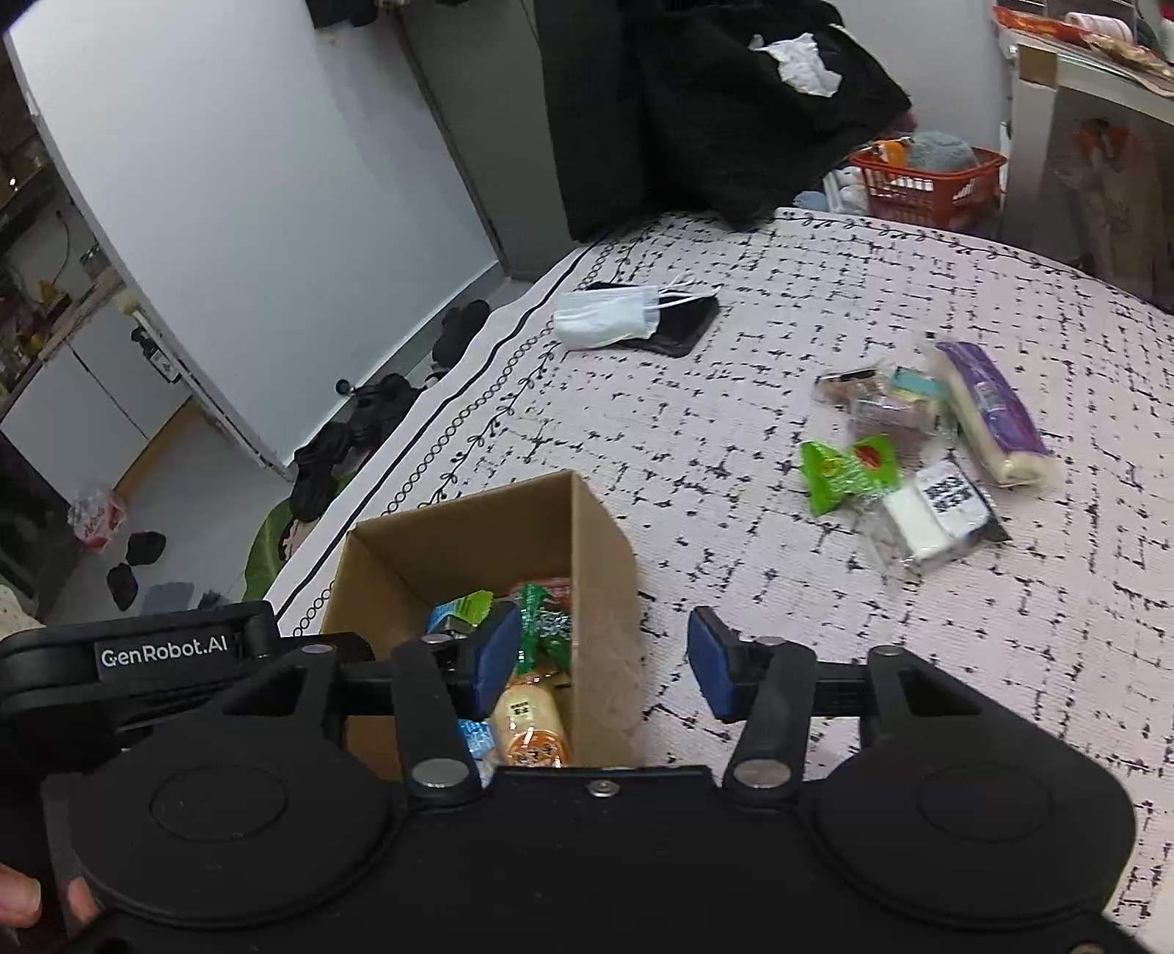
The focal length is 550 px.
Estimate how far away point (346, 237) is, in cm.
124.0
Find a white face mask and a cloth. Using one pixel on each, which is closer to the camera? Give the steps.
White face mask: pixel (601, 316), depth ≈ 47.2 cm
Cloth: pixel (1054, 624), depth ≈ 21.6 cm
Comparison: 21.6 < 47.2
Closer: cloth
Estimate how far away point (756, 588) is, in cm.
30.8
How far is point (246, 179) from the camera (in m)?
0.959
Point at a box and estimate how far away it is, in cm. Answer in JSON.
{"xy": [401, 564], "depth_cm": 33.8}
